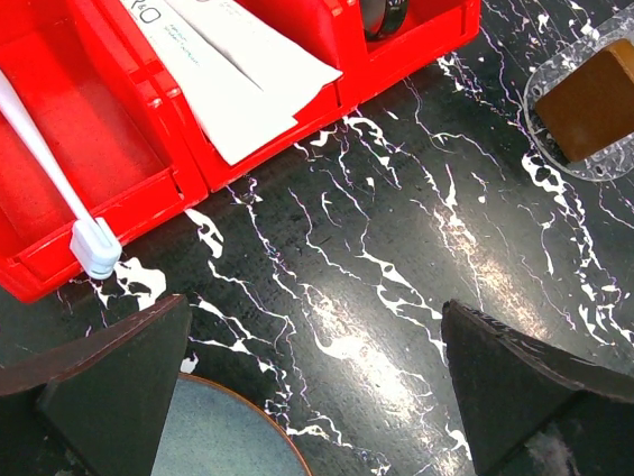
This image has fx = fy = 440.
**From this vantage point, how far off is the spot at <157, 181>? Reply in plain English.**
The spot at <157, 181> sits about 251 millimetres away.

**How far is the spot at <170, 386> from where the picture was taken? Reply in plain English.**
About 131 millimetres from the camera.

**Need depth of the spot at <173, 384> from the camera. Reply in plain English.**
135 millimetres.

